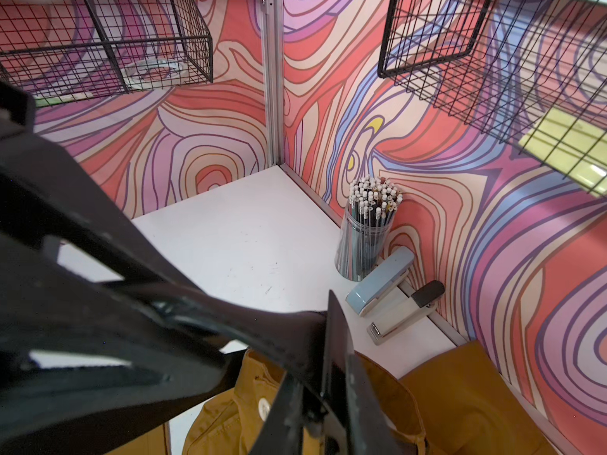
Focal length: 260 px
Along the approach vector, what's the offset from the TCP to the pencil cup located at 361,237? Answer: Approximately 0.324 metres.
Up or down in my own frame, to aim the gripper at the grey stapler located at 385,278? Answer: Down.
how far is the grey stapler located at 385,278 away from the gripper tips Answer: Approximately 0.389 metres.
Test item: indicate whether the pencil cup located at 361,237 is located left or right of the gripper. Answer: Right.
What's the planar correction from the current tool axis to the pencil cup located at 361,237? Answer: Right by 0.050 metres, then down by 0.132 metres.
